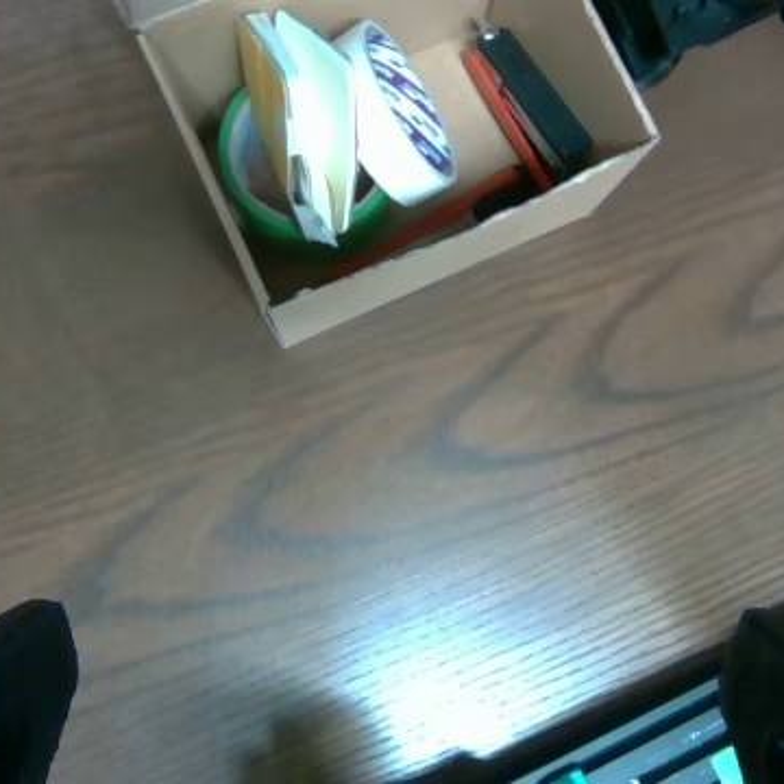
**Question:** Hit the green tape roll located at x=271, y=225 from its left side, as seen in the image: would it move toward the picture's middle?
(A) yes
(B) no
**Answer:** (A)

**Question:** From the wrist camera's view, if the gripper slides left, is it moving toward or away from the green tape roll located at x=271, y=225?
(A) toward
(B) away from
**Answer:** (A)

